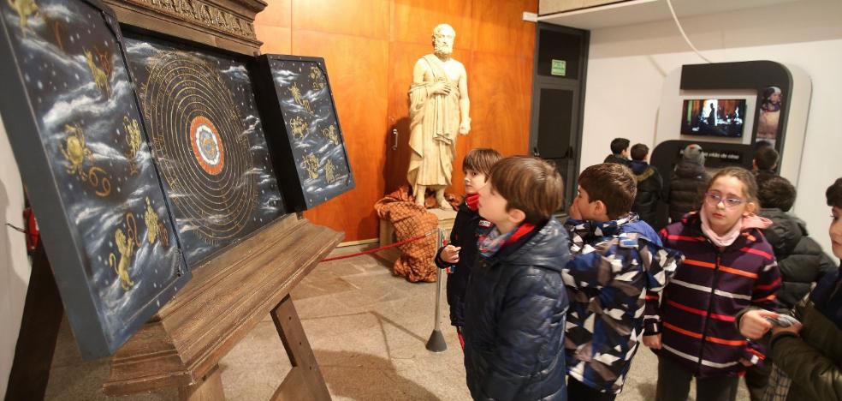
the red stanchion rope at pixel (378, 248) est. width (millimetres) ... 29
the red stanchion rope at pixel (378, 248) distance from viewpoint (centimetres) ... 458.7
